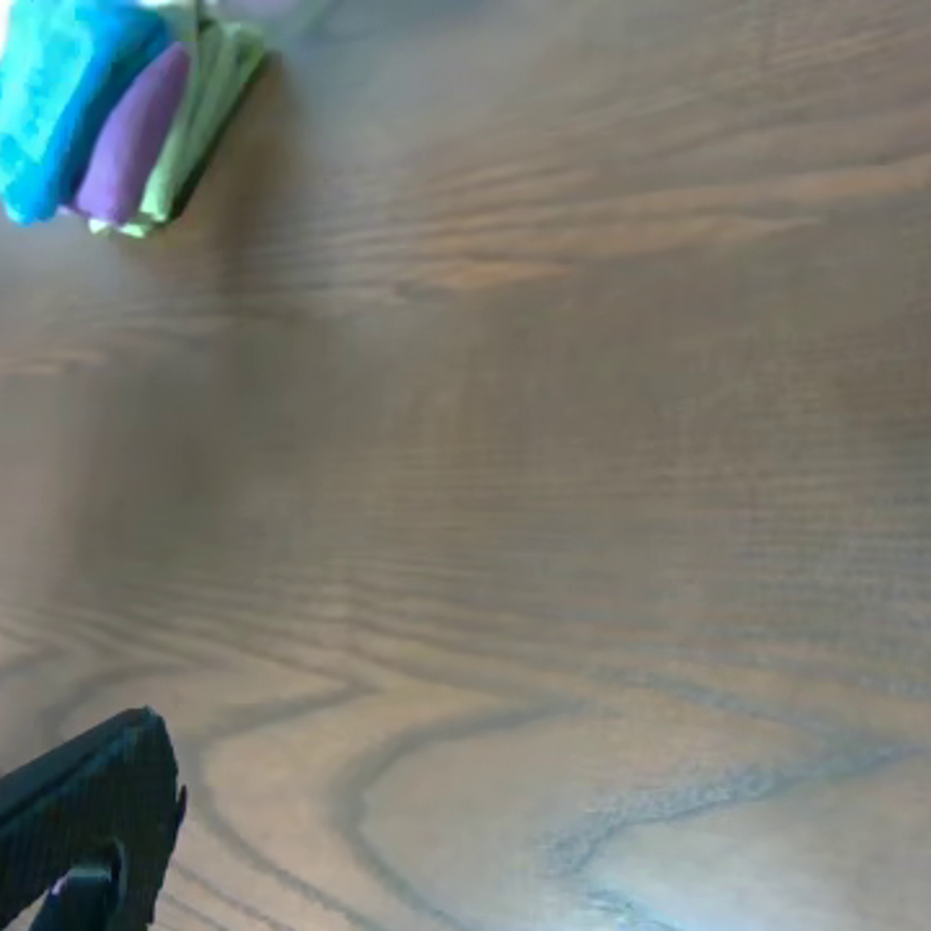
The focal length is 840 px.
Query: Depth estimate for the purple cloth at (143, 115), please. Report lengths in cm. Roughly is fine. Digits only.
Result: 54
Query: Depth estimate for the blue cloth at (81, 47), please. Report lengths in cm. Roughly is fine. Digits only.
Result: 53
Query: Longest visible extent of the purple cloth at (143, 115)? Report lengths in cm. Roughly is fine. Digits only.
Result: 12
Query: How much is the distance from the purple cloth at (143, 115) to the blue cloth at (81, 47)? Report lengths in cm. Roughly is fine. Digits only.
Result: 6
